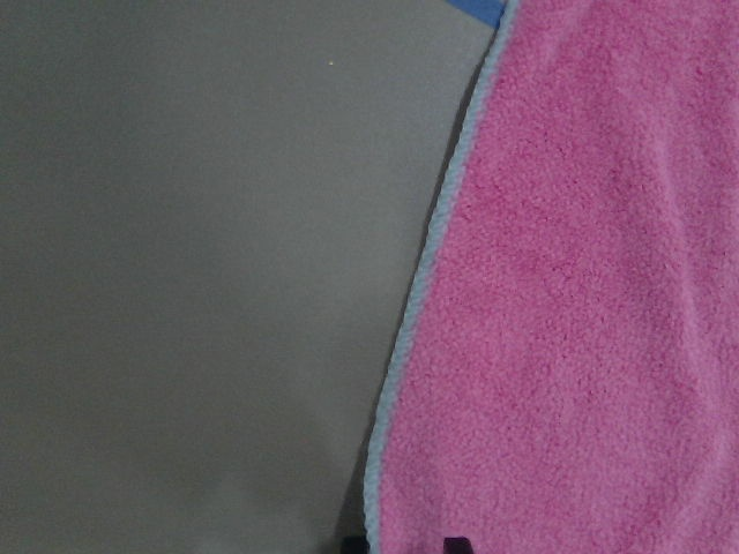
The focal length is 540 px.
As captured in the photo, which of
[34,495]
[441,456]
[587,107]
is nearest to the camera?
[34,495]

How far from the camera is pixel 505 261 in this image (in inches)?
6.92

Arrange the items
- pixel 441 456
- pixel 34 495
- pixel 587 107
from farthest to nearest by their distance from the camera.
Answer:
pixel 587 107
pixel 441 456
pixel 34 495

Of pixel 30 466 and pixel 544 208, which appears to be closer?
pixel 30 466

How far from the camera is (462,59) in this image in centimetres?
17.8

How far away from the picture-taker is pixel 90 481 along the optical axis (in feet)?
0.47

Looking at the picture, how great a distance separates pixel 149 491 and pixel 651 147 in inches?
7.77

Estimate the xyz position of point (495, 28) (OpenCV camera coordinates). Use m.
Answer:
(0.043, -0.086, 0.182)

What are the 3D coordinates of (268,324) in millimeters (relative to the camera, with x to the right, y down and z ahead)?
(-30, 13, 157)

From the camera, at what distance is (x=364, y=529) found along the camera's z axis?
0.528ft

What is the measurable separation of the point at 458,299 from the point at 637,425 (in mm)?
79

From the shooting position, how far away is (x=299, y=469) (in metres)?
0.16

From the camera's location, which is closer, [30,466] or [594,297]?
[30,466]

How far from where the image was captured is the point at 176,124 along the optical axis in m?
0.15

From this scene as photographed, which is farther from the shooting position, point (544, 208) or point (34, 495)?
point (544, 208)

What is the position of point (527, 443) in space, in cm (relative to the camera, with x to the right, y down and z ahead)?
(5.1, 5.3, 17.4)

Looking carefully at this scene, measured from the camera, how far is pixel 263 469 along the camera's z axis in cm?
15.5

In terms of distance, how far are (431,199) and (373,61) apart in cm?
4.7

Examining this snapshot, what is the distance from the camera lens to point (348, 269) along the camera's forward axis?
16.4cm

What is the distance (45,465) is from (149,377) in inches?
1.33

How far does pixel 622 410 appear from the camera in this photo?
18.4cm

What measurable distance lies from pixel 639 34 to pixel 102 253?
0.645 ft

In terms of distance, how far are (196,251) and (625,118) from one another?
0.15 metres
